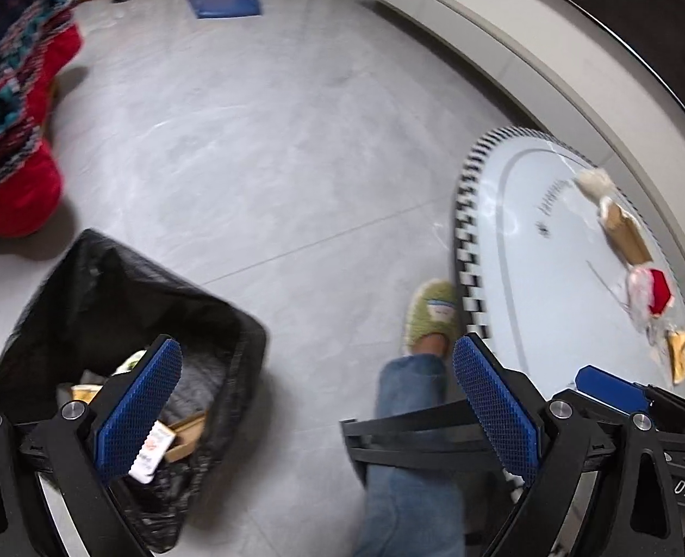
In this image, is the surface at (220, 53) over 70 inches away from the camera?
no
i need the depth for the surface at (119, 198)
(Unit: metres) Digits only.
0.642
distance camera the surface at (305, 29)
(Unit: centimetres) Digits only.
133.1
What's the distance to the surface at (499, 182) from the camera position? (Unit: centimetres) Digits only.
36.9
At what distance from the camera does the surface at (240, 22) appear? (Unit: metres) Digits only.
1.221
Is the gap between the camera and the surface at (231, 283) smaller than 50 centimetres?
no
